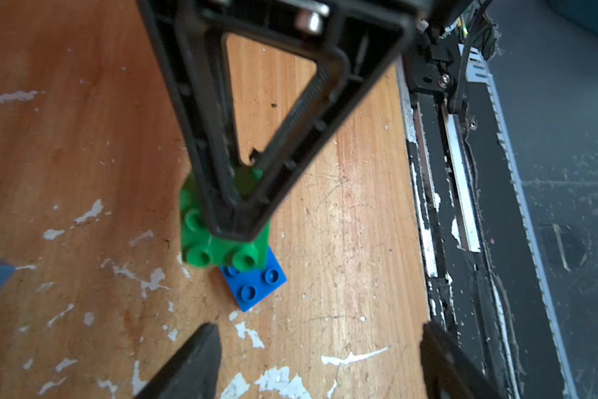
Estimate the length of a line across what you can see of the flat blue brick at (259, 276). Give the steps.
Real span: about 3.3 cm
Opposite edges: (231, 291), (280, 266)
Span in the image = sqrt((280 - 231)^2 + (291 - 266)^2) = 55 px
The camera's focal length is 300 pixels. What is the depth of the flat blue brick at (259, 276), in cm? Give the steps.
Depth = focal length * real span / span in the image = 300 * 3.3 / 55 = 18.0 cm
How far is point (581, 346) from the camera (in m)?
0.263
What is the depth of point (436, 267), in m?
0.245
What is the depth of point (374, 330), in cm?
21.3
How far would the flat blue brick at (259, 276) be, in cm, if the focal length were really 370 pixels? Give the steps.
Depth = focal length * real span / span in the image = 370 * 3.3 / 55 = 22.2 cm
